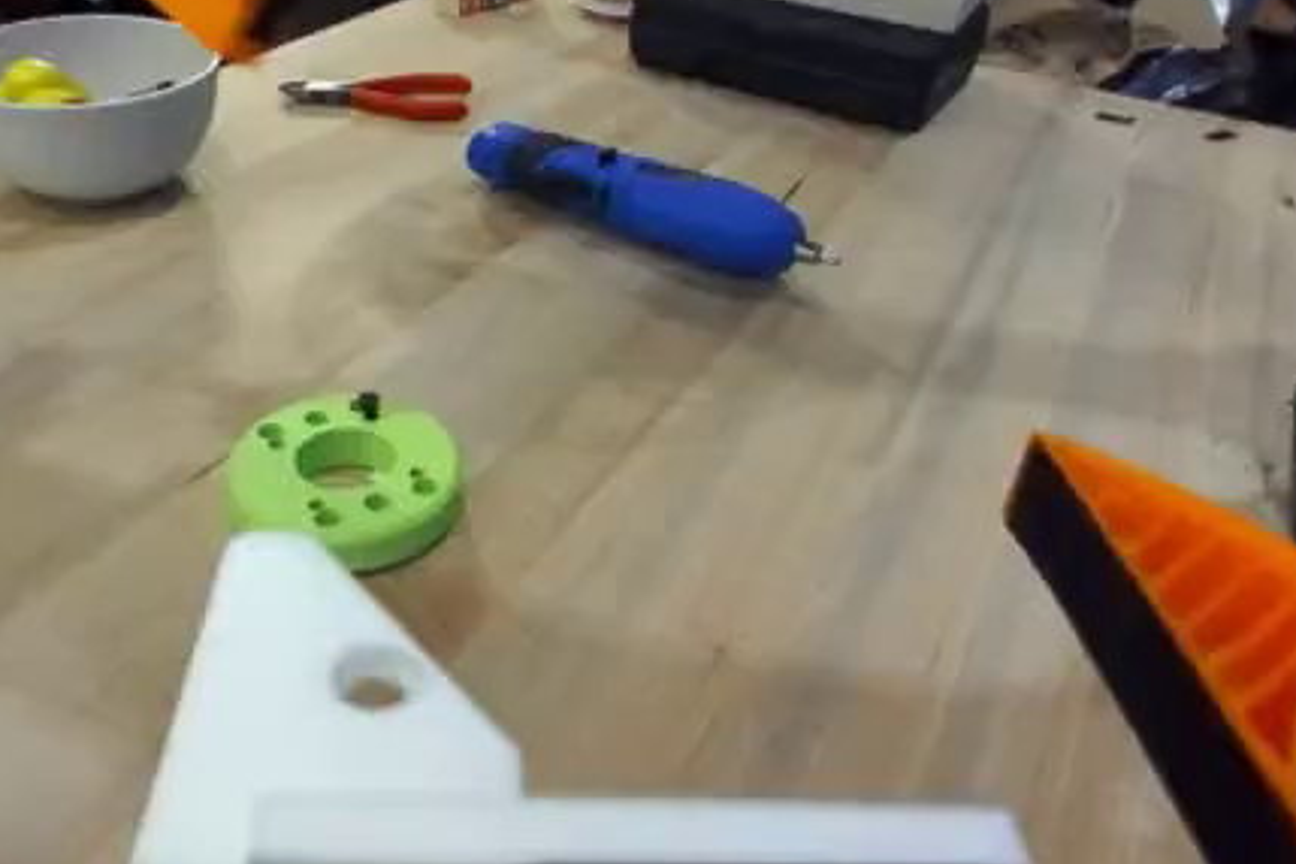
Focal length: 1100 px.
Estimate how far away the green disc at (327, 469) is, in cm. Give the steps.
True span ≈ 9.0 cm
Opposite edges: (241, 439), (458, 516)
Span in the image = sqrt((458 - 241)^2 + (516 - 439)^2) = 230 px
Depth = focal length * true span / span in the image = 1100 * 9.0 / 230 = 43.0 cm
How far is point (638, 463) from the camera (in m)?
0.458
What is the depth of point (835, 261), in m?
0.600
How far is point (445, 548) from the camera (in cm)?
41.2
